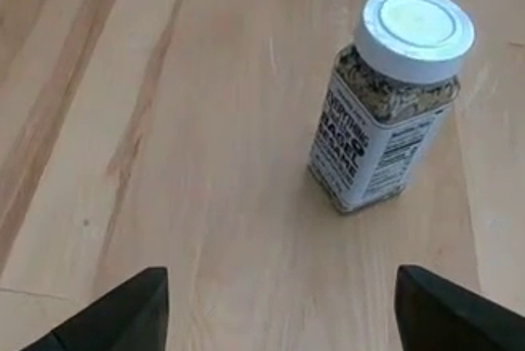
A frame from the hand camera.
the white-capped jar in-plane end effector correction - Right 5 cm, then up 2 cm
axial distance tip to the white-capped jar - 12 cm
